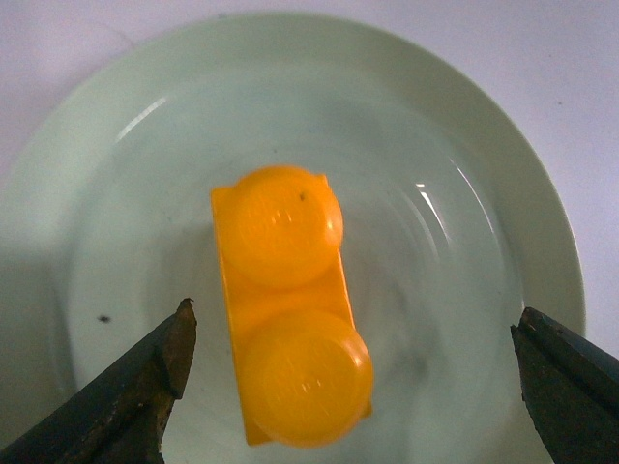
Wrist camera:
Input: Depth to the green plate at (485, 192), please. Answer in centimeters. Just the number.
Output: 14.1
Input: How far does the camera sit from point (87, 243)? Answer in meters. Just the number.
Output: 0.121
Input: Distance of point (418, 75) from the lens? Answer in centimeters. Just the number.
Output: 14.0
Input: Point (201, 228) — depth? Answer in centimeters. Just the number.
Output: 13.0
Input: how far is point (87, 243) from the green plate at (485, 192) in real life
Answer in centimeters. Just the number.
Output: 13.5
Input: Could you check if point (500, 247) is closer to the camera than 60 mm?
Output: No
